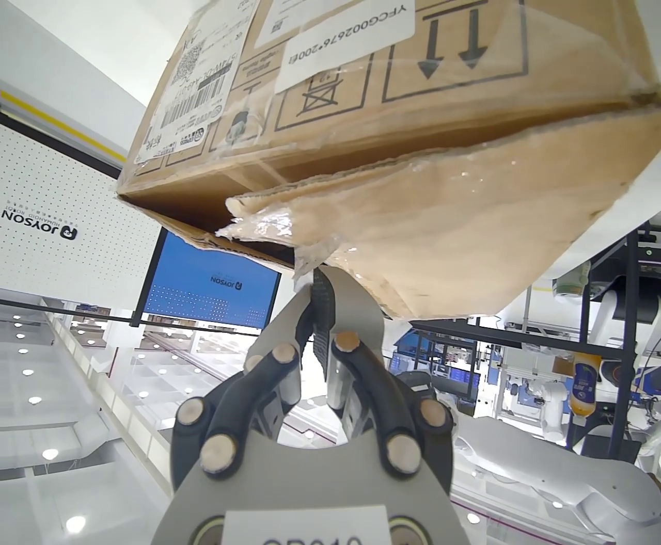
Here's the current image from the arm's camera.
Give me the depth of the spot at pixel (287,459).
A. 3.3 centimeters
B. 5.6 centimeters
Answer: B. 5.6 centimeters
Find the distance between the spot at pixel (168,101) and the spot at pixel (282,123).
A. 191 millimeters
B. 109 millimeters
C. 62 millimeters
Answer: B. 109 millimeters
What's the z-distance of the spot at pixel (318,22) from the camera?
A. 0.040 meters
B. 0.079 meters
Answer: B. 0.079 meters
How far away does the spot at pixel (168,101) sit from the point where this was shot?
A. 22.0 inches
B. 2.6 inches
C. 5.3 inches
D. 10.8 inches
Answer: C. 5.3 inches
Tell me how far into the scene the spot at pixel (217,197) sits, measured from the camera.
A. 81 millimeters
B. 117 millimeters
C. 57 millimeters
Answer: B. 117 millimeters
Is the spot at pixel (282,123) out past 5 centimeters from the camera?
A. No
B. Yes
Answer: B. Yes
